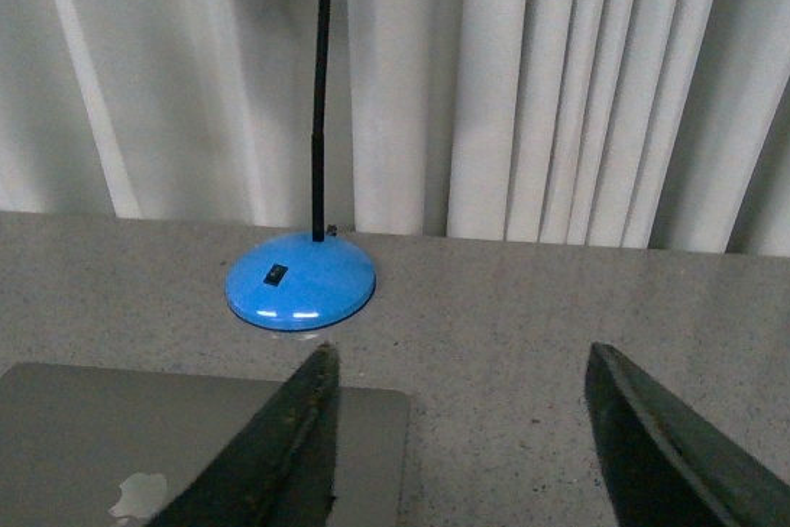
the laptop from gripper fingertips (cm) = 37.7
